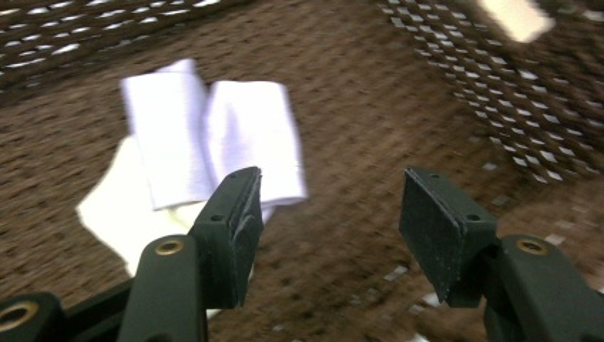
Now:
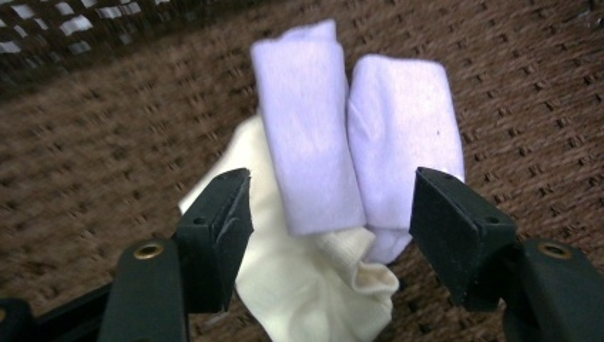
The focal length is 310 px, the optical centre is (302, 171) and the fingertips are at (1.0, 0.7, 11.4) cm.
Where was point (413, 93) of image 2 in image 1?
[256, 104]
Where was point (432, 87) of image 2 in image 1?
[272, 99]
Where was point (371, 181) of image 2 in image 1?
[218, 168]
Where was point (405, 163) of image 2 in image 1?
[249, 154]
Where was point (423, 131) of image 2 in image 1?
[266, 131]
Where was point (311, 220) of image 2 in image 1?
[168, 196]
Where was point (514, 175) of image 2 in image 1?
[347, 158]
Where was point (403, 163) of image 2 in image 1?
[248, 154]
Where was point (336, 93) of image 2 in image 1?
[190, 107]
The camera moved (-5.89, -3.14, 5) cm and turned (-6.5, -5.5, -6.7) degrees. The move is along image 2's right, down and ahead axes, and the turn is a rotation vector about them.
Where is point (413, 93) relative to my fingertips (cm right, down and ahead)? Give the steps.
In image 1: (256, 104)
Lens distortion: small
With the camera's turn undone = (256, 104) rotated by (6.5, 5.5, 6.7) degrees = (295, 64)
Disparity in x = 295 − 413 = -118 px
Pixels from centre = 295 − 302 = -7 px
Depth = (focal length × move right − pixels from centre × move ahead) / disparity = (310 × (-5.89) − (-7) × 5) / (-118) = (-1825.9 − (-35)) / (-118) = -1790.9 / (-118) = 15.2 cm
Right of the camera = (x − centre x) × depth / focal length = (413 − 302) × 15.2 / 310 = 5.4 cm
Down from the camera = (y − centre y) × depth / focal length = (93 − 171) × 15.2 / 310 = -3.8 cm
From the fingertips = (right, down, depth) − fingertips = (5.4, -3.8, 15.2) − (1.0, 0.7, 11.4) = (4.4, -4.5, 3.8) cm
Between the fingers? no
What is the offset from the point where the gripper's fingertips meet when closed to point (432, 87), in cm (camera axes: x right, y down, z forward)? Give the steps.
In image 1: (272, 99)
Lens distortion: small
With the camera's turn undone = (272, 99) rotated by (6.5, 5.5, 6.7) degrees = (312, 60)
Disparity in x = 312 − 432 = -120 px
Pixels from centre = 312 − 302 = 10 px
Depth = (focal length × move right − pixels from centre × move ahead) / disparity = (310 × (-5.89) − 10 × 5) / (-120) = (-1825.9 − 50) / (-120) = -1875.9 / (-120) = 15.6 cm
Right of the camera = (x − centre x) × depth / focal length = (432 − 302) × 15.6 / 310 = 6.5 cm
Down from the camera = (y − centre y) × depth / focal length = (87 − 171) × 15.6 / 310 = -4.2 cm
From the fingertips = (right, down, depth) − fingertips = (6.5, -4.2, 15.6) − (1.0, 0.7, 11.4) = (5.5, -4.9, 4.2) cm
Between the fingers? no
